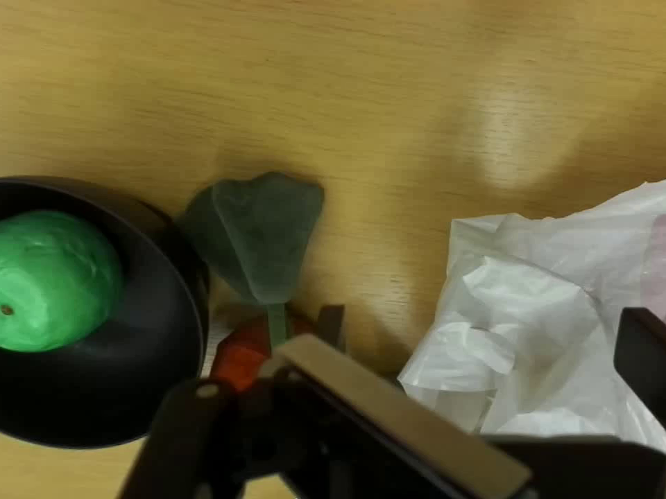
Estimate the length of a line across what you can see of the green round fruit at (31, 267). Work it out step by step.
Real size ≈ 7.6 cm
Edge pixels: (15, 216), (58, 347)
Apparent size = √((58 - 15)² + (347 - 216)²) = 138 px
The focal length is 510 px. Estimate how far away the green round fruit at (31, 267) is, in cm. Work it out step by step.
Distance from the camera = focal length × real size / apparent size = 510 × 7.6 / 138 = 28.1 cm
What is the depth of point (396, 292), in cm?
34.7
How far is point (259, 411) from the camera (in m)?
0.107
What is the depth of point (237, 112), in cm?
30.1
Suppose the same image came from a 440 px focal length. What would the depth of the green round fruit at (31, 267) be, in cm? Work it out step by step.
Distance from the camera = focal length × real size / apparent size = 440 × 7.6 / 138 = 24.2 cm
